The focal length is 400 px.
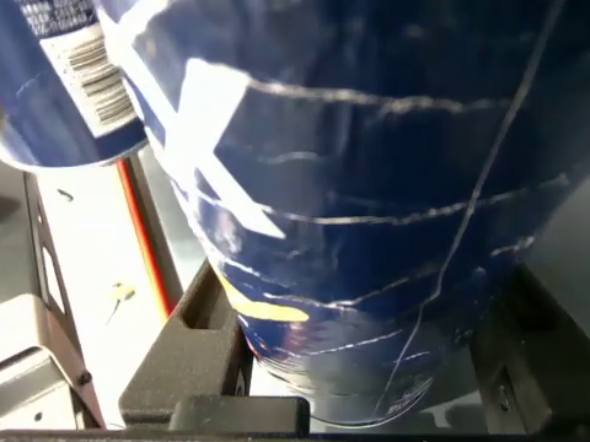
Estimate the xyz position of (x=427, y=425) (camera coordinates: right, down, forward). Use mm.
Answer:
(50, 78, 147)

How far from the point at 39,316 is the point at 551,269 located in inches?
13.62

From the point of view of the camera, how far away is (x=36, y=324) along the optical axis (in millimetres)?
315

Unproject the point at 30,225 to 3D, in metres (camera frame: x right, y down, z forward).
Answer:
(-0.229, 0.004, 0.366)

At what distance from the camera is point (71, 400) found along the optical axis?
31.9 cm

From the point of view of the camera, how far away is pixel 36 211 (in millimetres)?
380

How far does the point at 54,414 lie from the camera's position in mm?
316

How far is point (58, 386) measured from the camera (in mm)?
320

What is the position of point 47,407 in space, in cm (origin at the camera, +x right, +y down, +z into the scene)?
(-18.6, 14.1, 31.7)

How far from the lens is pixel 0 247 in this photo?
1.183 ft

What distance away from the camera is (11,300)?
0.327 m

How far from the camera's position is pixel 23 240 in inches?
14.11

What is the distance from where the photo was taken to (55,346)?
31.5cm
